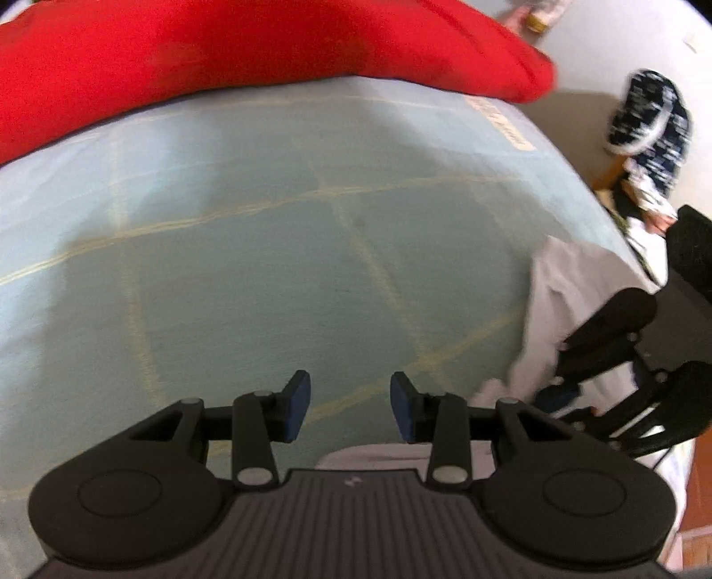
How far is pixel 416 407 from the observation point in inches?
3.86

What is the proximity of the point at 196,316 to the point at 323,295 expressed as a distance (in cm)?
7.2

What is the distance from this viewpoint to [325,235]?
0.21 m

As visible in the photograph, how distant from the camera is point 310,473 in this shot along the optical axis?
0.06 meters

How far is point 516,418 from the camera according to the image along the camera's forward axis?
80 mm

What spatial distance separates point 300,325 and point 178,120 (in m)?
0.21

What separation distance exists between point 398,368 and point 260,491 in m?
0.13

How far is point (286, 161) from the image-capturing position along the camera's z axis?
0.23m

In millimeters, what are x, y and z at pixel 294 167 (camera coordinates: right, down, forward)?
(-42, -102, 233)

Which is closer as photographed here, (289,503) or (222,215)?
(289,503)

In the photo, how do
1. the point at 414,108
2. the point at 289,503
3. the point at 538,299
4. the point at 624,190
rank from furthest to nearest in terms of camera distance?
the point at 624,190 > the point at 414,108 > the point at 538,299 > the point at 289,503

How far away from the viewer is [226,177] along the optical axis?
209mm

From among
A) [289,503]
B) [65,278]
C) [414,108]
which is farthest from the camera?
[414,108]

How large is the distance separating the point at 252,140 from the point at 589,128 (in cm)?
157.3

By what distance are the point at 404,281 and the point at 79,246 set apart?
21.1 cm

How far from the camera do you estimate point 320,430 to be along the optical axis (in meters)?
0.15

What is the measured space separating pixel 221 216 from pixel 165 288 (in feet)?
0.20

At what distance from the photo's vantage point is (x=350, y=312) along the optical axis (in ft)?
0.62

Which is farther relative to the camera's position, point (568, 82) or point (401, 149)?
point (568, 82)

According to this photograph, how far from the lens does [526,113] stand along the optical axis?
51.33 inches

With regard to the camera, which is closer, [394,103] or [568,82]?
[394,103]

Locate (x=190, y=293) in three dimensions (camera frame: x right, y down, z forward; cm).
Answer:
(-8.6, -0.6, 16.6)

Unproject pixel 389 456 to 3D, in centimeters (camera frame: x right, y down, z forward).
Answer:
(1.9, 7.4, 15.0)
